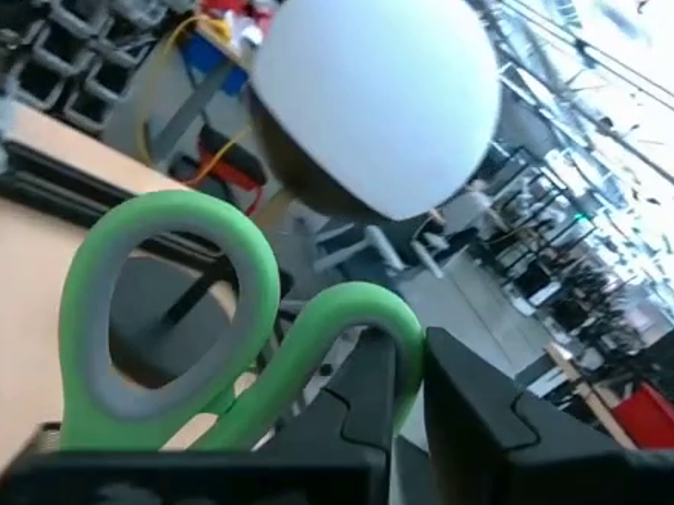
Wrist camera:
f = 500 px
Work out how far the scissors at (x=350, y=318) is from point (x=75, y=244). Measure in m.
0.472
How far back is point (x=602, y=212) relative to the scissors at (x=350, y=318), as seen by the camera in m?
4.425
Can you tell how far point (x=254, y=402) is from the camera in m?
0.099
Point (x=608, y=372) and point (x=75, y=244): which one is nearer to the camera?
point (x=75, y=244)
Tell which is farther away: point (x=337, y=195) or point (x=267, y=283).
point (x=337, y=195)
